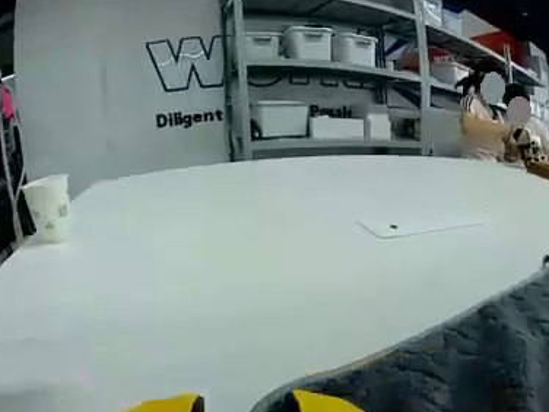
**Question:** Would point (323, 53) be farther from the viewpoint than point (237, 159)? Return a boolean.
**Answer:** False

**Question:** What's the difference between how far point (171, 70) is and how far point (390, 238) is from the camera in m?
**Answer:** 1.92 m.

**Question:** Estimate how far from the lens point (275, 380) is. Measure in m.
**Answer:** 0.14 m.

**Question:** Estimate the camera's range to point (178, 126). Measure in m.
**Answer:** 2.36 m.

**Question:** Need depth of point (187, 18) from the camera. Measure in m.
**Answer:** 2.14 m.

